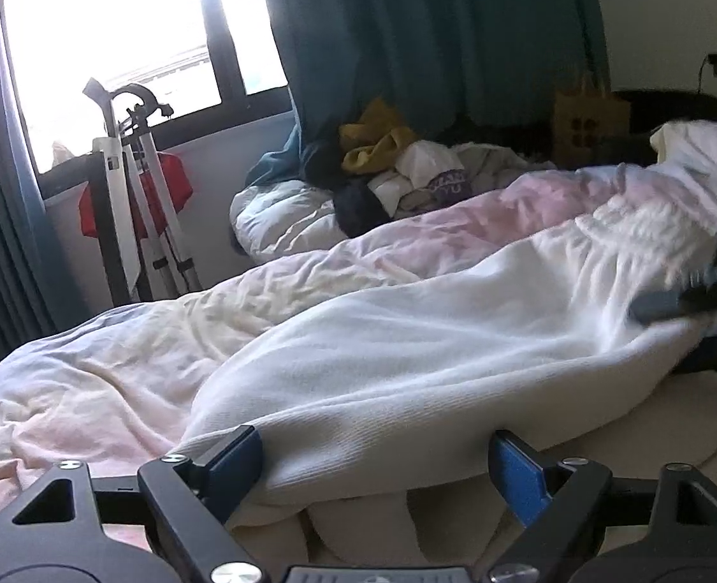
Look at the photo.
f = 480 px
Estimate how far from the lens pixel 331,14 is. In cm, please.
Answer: 144.0 centimeters.
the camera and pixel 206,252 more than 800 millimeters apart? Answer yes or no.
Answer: Yes.
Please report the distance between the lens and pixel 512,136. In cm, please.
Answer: 172.7 centimeters.
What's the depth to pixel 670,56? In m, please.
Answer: 1.455 meters.
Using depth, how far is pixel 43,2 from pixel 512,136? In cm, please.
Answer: 198.2 centimeters.
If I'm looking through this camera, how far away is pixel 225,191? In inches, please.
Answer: 64.4 inches.
